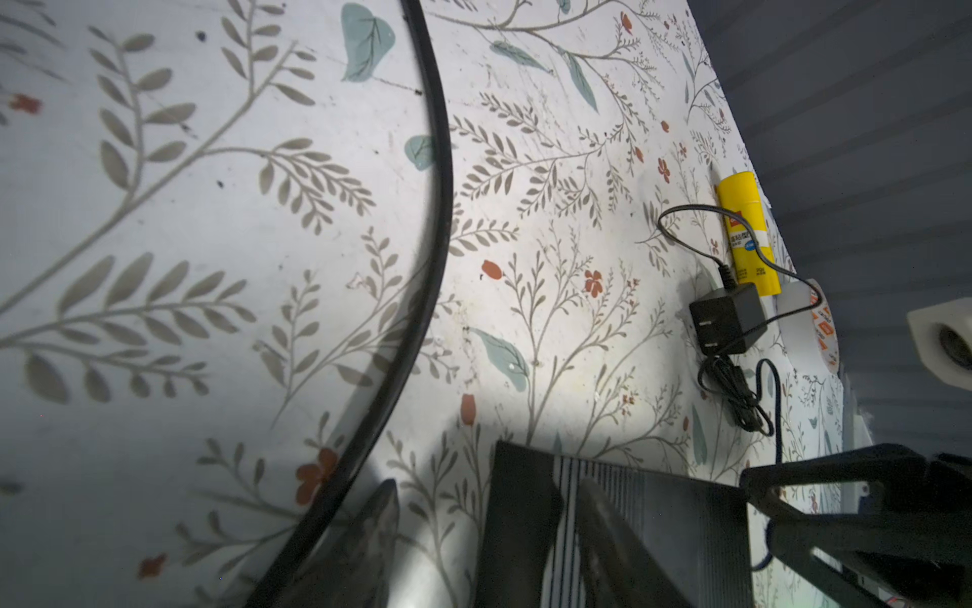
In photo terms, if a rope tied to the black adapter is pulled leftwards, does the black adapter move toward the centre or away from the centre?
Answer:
Toward the centre
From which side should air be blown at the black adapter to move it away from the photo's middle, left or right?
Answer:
Left
